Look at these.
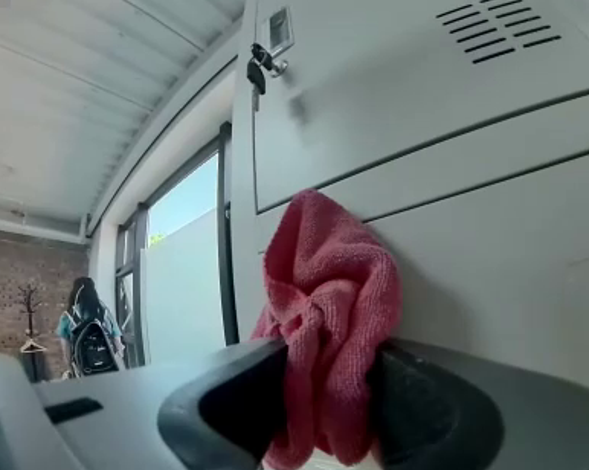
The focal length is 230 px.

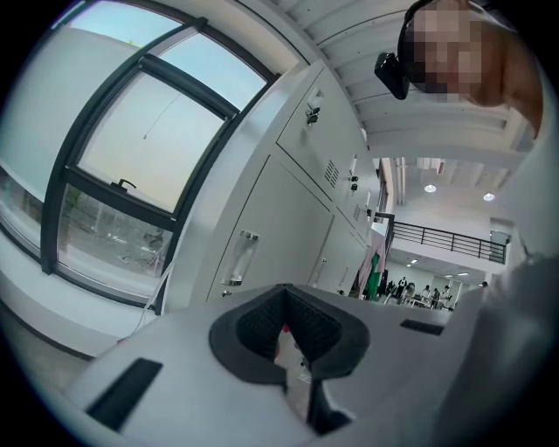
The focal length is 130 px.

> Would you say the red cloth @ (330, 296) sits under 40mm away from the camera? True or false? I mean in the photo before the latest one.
false
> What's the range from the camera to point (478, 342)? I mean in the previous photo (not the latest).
~78mm
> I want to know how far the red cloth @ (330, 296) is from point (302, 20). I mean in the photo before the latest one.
~275mm
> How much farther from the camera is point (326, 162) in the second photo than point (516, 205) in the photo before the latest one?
278mm
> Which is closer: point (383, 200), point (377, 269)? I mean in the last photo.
point (377, 269)
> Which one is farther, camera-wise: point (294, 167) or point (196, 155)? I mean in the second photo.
point (196, 155)
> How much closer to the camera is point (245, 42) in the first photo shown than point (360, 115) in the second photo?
985mm
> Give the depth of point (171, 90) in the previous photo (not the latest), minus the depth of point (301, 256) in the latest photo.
1118mm
